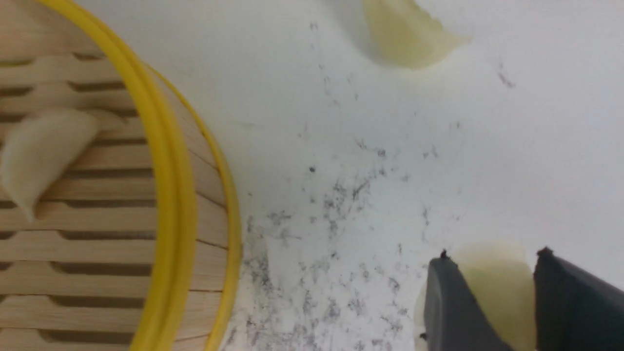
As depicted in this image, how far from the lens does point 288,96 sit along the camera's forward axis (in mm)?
229

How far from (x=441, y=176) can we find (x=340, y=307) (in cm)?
7.7

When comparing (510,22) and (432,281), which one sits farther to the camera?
(510,22)

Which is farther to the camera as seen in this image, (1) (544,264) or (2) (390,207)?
(2) (390,207)

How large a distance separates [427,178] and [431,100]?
0.039m

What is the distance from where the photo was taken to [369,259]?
204mm

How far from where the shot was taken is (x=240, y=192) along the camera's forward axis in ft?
0.728

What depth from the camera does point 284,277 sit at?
8.20 inches

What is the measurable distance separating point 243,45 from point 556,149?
0.541ft

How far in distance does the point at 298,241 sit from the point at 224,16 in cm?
13.2

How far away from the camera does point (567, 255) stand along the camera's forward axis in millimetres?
193

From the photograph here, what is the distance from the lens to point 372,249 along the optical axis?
0.673 ft

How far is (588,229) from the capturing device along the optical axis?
0.636 ft

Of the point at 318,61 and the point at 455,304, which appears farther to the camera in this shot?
the point at 318,61

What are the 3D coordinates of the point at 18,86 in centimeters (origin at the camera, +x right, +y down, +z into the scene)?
(-14.2, -4.7, 21.3)

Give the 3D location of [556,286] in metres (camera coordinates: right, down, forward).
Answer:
(0.060, 0.025, 0.109)

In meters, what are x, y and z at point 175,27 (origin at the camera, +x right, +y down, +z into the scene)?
(-0.078, -0.088, 0.250)

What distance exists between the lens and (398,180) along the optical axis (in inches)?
8.30

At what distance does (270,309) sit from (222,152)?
3.20 inches

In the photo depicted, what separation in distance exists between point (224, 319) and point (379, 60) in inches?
5.78

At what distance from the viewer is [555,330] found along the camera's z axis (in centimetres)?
11.1
